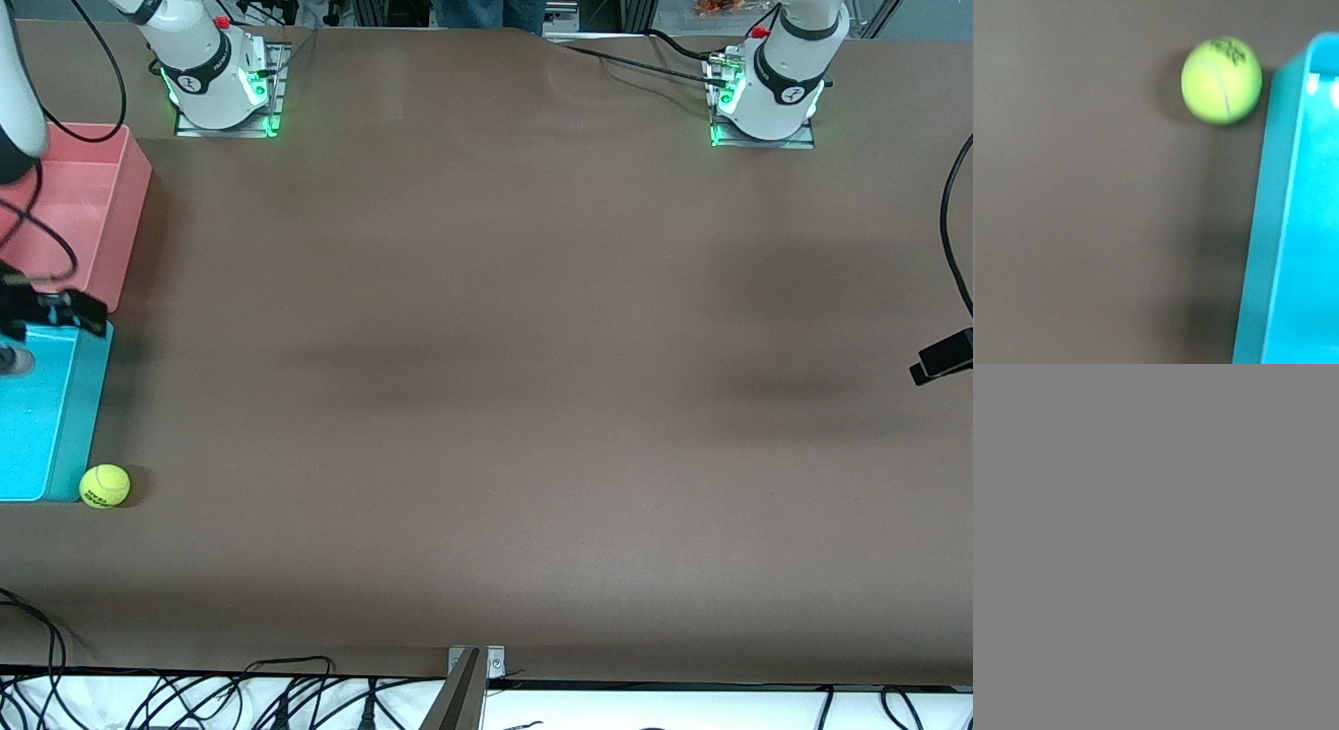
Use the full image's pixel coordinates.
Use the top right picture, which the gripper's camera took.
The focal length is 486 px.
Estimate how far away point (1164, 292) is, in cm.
47.9
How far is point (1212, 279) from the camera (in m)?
0.478
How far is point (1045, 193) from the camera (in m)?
0.458
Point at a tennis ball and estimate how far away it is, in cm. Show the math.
Location: (1222, 82)
Opposite edges: (1222, 38), (1222, 124)
Apparent size = 124 - 38 = 86 px
Actual size ≈ 6.9 cm
Distance from the camera = focal length * actual size / apparent size = 486 * 6.9 / 86 = 39.0 cm
